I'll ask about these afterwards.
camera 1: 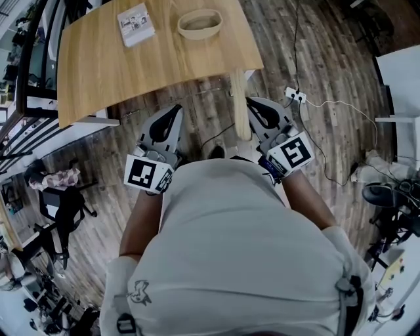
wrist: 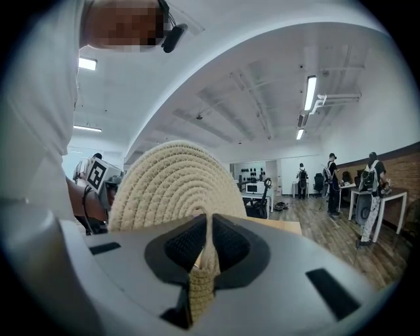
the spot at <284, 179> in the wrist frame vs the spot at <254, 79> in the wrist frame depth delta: 2.92 m.
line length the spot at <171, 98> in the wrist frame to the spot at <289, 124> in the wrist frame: 4.89 m.
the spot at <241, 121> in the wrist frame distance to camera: 4.14 m.
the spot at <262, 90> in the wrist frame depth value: 2.13 m.
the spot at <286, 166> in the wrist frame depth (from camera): 4.71 m.
